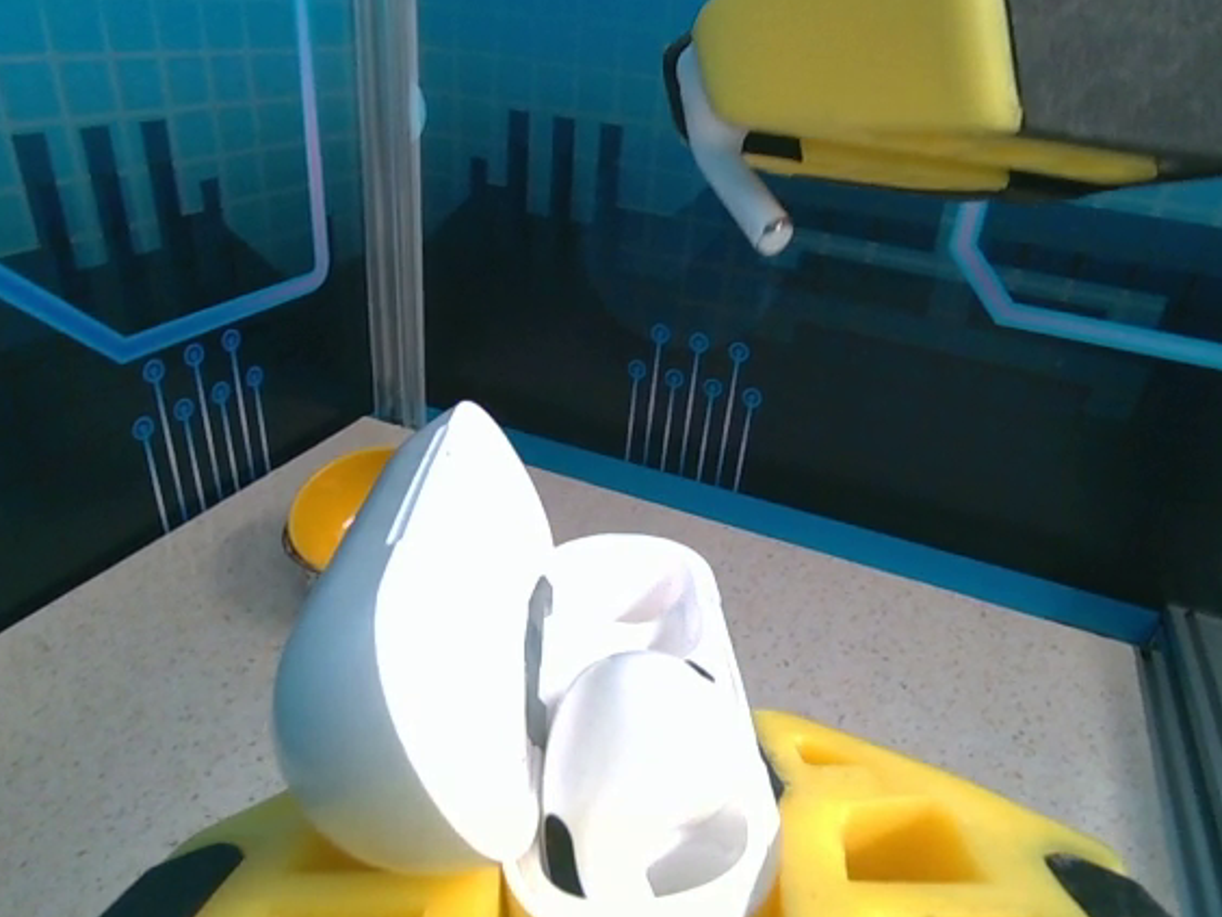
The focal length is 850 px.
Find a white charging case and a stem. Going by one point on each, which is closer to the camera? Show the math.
White charging case: pixel (412, 679), depth ≈ 5.3 cm
Stem: pixel (737, 170), depth ≈ 12.4 cm
Depths: 5.3 < 12.4
Closer: white charging case
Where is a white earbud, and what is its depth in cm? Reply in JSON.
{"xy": [653, 746], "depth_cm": 6.0}
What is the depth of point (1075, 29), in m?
0.095
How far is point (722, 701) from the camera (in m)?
0.064
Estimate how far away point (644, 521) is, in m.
0.721
